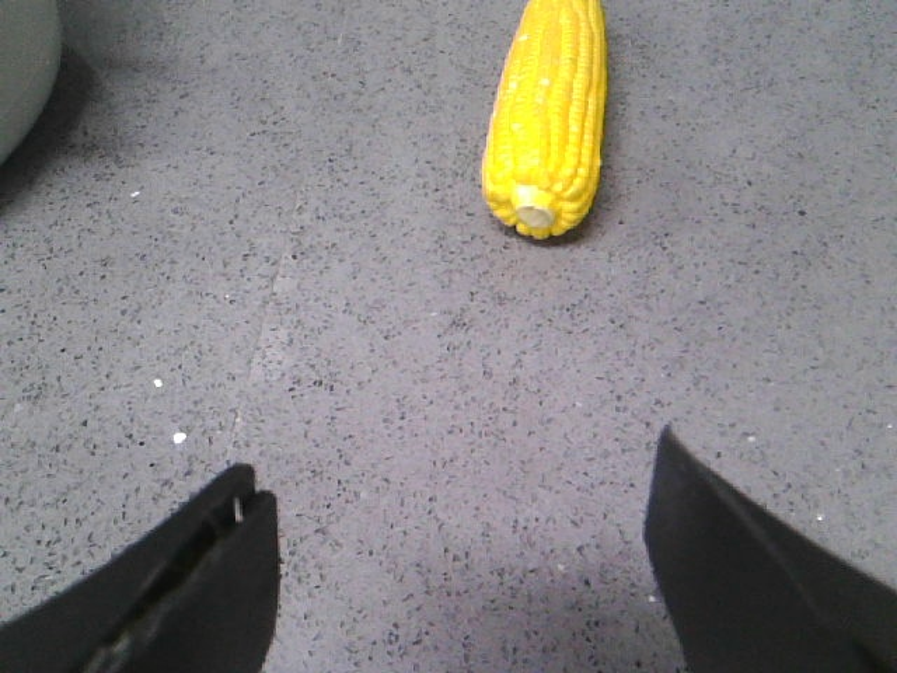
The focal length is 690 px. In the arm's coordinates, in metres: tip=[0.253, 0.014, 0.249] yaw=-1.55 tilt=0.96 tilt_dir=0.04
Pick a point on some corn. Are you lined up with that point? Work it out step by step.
Corn: pixel (547, 126)
Going straight down, the gripper lands at: (476, 650)
Gap right in the image: about 0.038 m
Gap up in the image: about 0.191 m
Image right, in the arm's axes = (cos(yaw), sin(yaw)) = (cos(-1.55), sin(-1.55)) = (0.021, -1.000)
Image up, in the arm's axes = (-sin(yaw), cos(yaw)) = (1.000, 0.021)
Move = gap right * image right + gap up * image up = 0.038 * (0.021, -1.000) + 0.191 * (1.000, 0.021) = (0.192, -0.034) m
New position = tip + move = (0.253, 0.014) + (0.192, -0.034) = (0.445, -0.020) m
Length of the move = sqrt(0.192^2 + (-0.034)^2) = 0.195 m
Lined up (within 0.02 m)? 0.195 >= 0.02, so no
